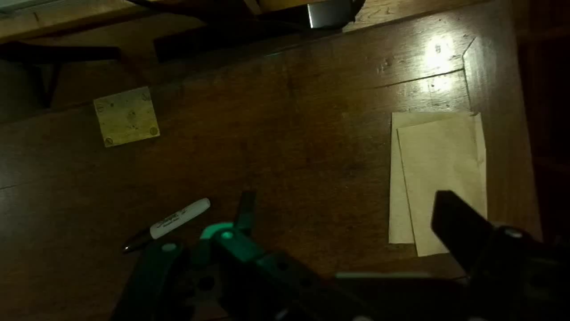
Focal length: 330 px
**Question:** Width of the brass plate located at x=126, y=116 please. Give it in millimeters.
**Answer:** 77 mm

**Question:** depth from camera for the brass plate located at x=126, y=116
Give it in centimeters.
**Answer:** 42 cm

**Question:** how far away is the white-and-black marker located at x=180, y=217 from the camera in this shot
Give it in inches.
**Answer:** 17 in

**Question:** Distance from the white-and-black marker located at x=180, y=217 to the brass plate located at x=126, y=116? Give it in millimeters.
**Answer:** 146 mm

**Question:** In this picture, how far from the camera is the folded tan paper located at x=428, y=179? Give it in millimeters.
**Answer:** 399 mm

